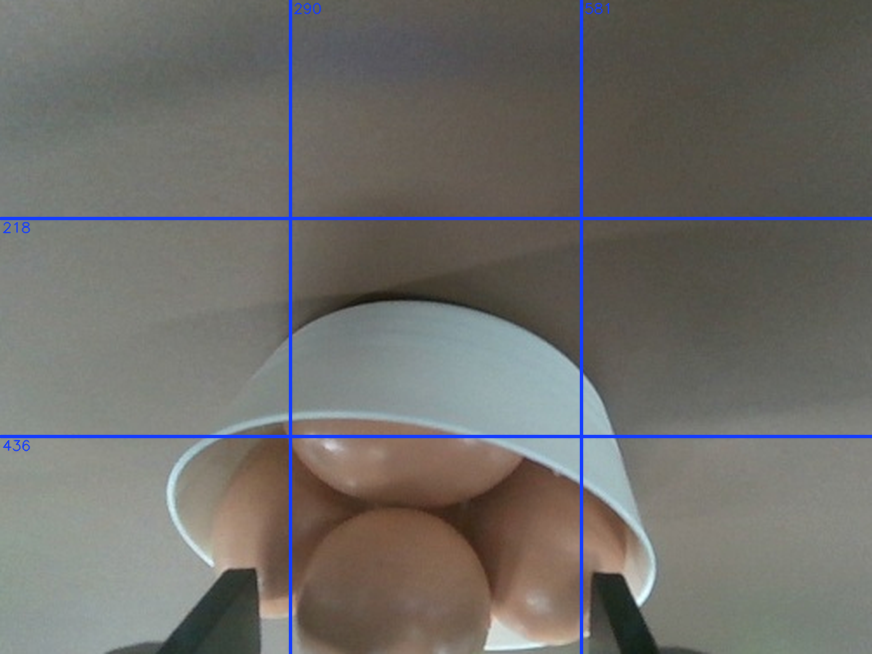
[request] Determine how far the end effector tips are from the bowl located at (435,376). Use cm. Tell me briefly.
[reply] Around 6.4 centimeters, I'd say.
